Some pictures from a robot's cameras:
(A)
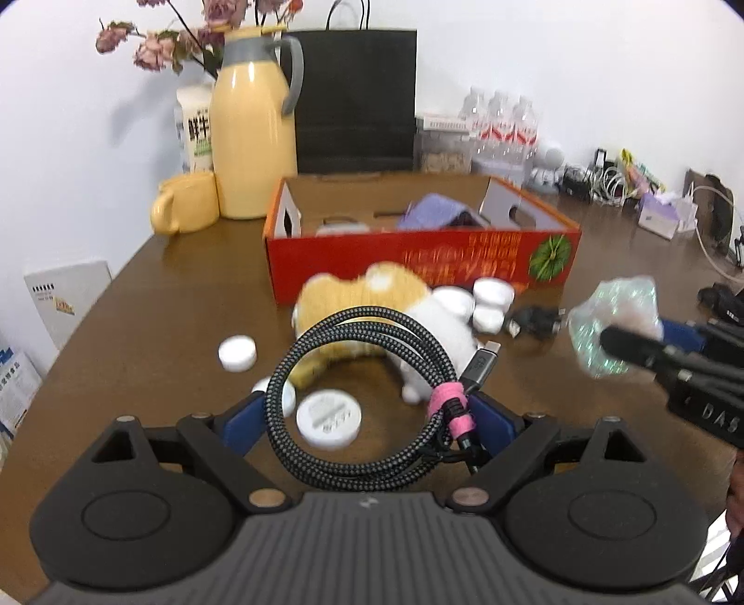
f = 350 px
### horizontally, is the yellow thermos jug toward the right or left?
left

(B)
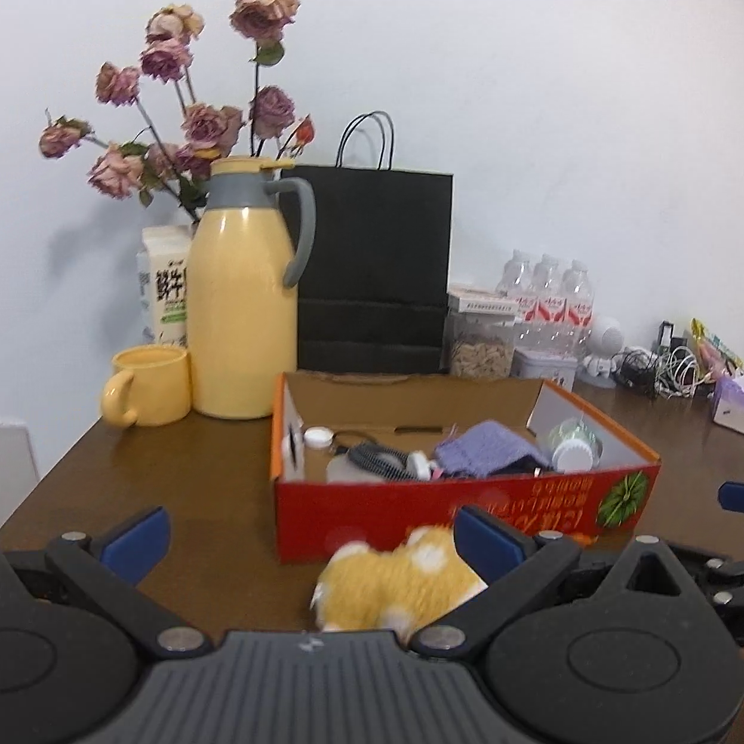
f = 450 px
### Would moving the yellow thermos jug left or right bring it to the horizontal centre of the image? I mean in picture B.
right

